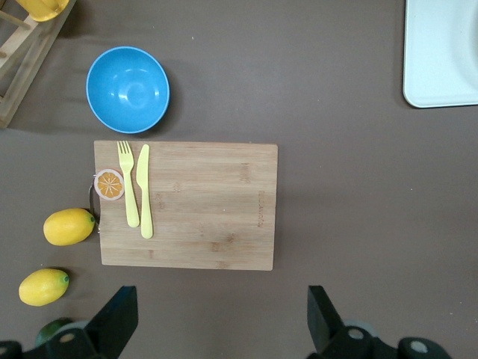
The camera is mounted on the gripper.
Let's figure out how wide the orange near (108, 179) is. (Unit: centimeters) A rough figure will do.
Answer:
Around 5cm, I'd say.
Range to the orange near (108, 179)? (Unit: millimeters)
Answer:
I'd say 522mm.
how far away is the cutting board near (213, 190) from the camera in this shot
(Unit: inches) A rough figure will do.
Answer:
About 21in.
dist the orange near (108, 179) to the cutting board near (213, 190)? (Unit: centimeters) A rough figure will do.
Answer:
Roughly 19cm.
